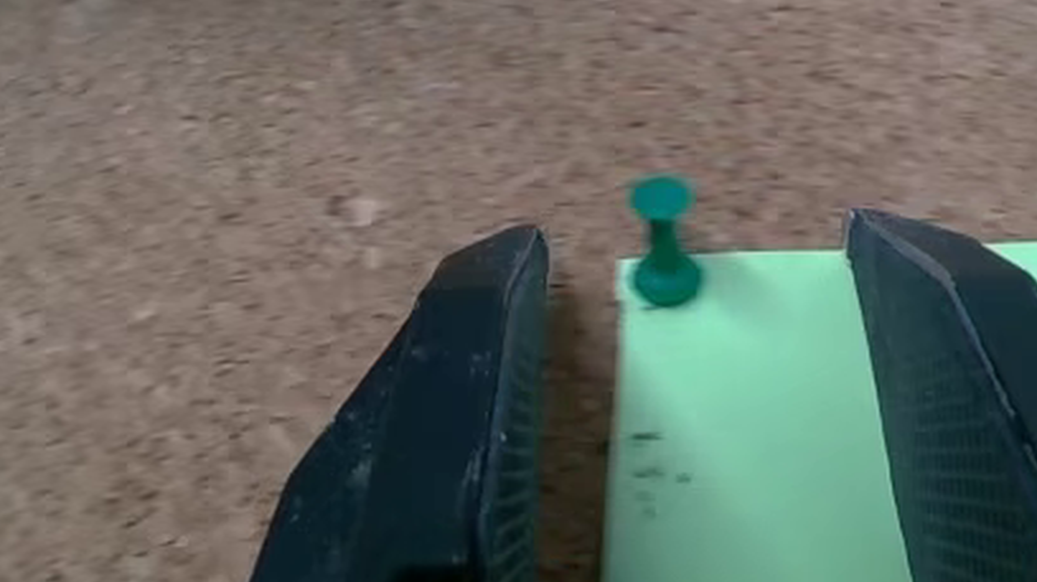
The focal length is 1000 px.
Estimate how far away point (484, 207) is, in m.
0.12
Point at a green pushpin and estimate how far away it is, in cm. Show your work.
Pixel: (669, 275)
Opposite edges: (664, 176), (668, 305)
Apparent size = sqrt((668 - 664)**2 + (305 - 176)**2) = 129 px
Actual size ~ 1.4 cm
Depth = focal length * actual size / apparent size = 1000 * 1.4 / 129 = 10.9 cm
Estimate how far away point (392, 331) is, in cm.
10.8
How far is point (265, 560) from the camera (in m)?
0.06
